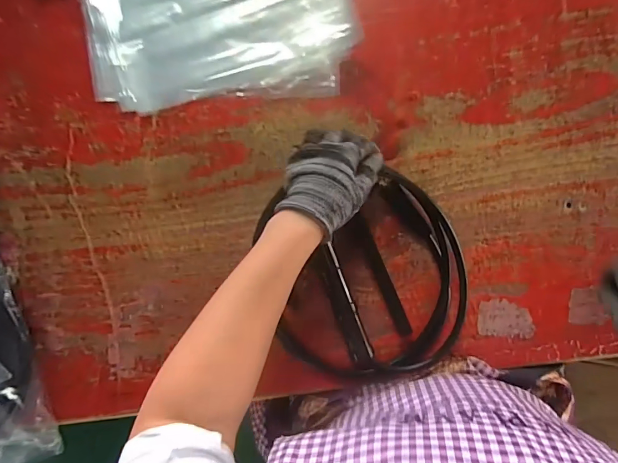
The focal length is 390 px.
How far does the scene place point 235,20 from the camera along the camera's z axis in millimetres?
472

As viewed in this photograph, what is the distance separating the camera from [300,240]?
0.356 metres

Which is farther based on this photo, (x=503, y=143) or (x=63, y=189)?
(x=63, y=189)

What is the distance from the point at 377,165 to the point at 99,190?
1.029 feet

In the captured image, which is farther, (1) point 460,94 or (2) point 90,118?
(2) point 90,118

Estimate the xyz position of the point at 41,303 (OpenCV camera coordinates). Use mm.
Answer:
(-303, 86, 485)

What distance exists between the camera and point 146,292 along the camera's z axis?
46.8 cm

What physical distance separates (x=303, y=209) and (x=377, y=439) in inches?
7.77

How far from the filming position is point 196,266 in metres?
0.466

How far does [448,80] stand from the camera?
44.6 centimetres

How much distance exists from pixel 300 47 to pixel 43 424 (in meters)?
0.496

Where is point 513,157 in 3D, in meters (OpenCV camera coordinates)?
(0.233, -0.083, 0.432)

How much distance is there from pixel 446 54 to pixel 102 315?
1.599 ft

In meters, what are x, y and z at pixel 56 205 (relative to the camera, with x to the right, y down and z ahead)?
(-0.283, -0.027, 0.488)

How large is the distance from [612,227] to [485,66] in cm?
23.4

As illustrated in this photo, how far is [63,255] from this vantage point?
480 mm

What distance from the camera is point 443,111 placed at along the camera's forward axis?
17.48 inches

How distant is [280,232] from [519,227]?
0.907 feet

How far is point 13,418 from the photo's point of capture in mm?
431

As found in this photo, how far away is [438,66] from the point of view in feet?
1.468
